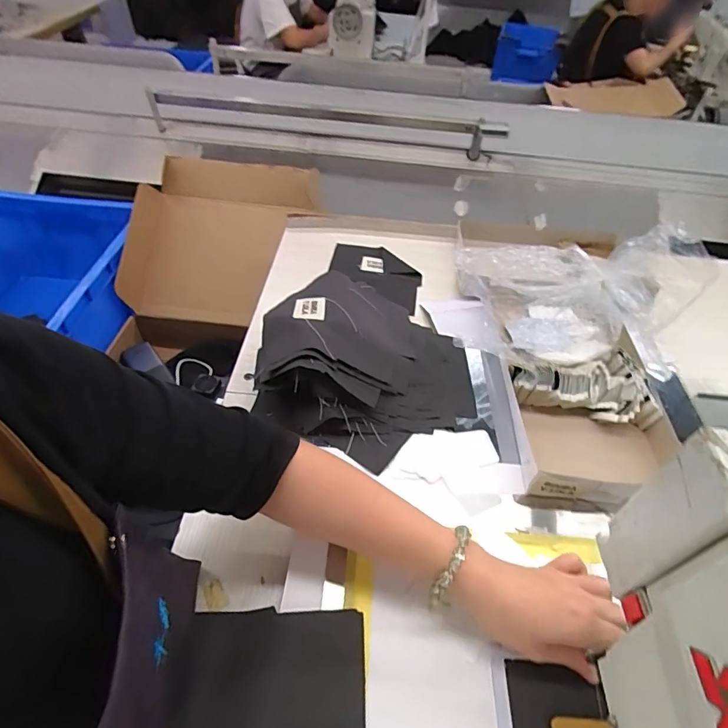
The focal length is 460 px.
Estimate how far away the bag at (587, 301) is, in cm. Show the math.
Opposite edges: (461, 293), (717, 267)
Actual span ~ 34.0 cm
Span in pixels = sqrt((717 - 461)**2 + (293 - 267)**2) = 257 px
Depth = focal length * actual span / span in pixels = 460 * 34.0 / 257 = 60.9 cm
